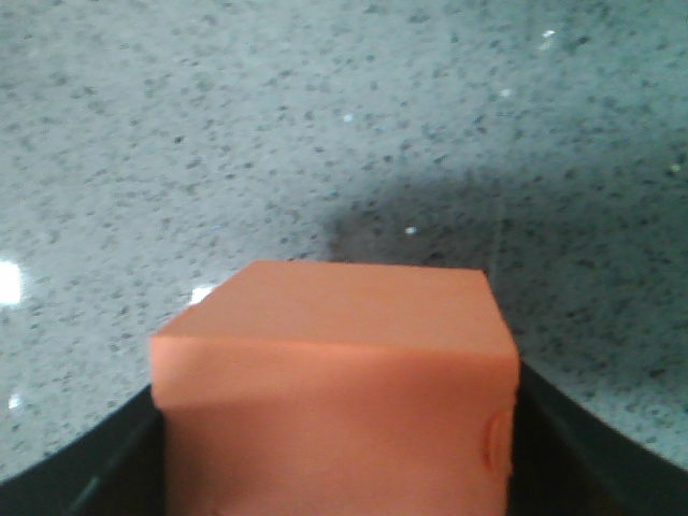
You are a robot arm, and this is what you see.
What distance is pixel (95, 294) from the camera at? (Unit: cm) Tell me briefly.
Pixel (95, 294) appears at a camera distance of 19.4cm.

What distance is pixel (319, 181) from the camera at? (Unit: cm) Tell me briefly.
Pixel (319, 181) appears at a camera distance of 17.2cm.

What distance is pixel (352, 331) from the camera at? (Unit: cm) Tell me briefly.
Pixel (352, 331) appears at a camera distance of 9.1cm.

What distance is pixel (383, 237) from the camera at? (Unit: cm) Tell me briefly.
Pixel (383, 237) appears at a camera distance of 16.9cm.

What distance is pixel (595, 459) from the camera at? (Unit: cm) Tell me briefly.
Pixel (595, 459) appears at a camera distance of 7.1cm.

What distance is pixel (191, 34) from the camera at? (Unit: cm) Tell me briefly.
Pixel (191, 34) appears at a camera distance of 17.5cm.

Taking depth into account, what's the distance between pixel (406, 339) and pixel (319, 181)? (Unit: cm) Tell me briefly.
Pixel (406, 339) and pixel (319, 181) sit about 9.3cm from each other.

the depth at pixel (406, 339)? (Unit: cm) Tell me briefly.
The z-distance from the camera to pixel (406, 339) is 8.8cm.

